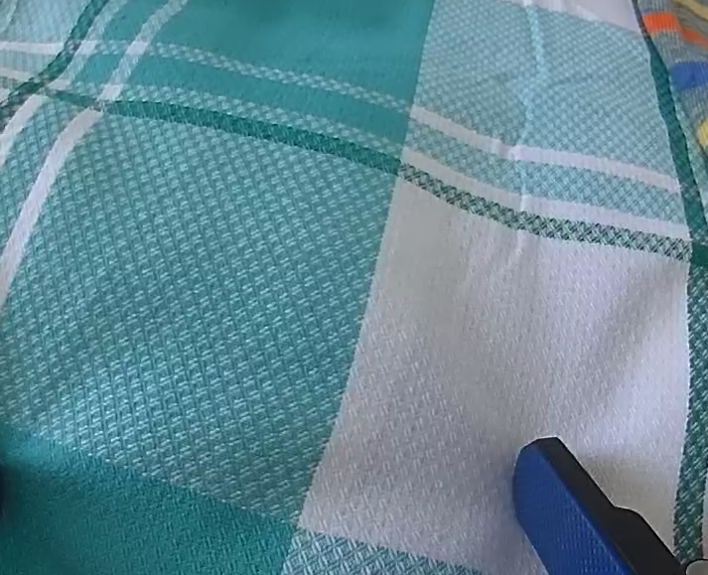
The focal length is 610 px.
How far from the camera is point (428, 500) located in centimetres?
9.7

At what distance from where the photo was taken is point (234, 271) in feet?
0.38

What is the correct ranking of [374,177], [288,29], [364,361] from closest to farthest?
[364,361] → [374,177] → [288,29]

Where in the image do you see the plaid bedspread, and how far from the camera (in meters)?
(162,247), 0.116 meters

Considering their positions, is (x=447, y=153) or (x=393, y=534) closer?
(x=393, y=534)

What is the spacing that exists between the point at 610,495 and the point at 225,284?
0.267 ft

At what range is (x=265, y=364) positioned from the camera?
0.348 feet

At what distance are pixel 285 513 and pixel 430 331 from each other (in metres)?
0.04

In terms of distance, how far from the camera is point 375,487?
0.317ft

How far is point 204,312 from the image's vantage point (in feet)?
0.36

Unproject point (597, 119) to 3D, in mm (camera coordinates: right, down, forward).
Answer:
(68, -45, 155)

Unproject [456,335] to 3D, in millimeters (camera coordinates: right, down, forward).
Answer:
(19, 9, 113)

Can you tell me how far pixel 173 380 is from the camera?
102 millimetres

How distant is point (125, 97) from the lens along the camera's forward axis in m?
0.14

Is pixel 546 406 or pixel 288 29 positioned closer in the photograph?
pixel 546 406

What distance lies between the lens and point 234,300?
4.41 inches

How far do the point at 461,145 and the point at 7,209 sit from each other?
105 millimetres
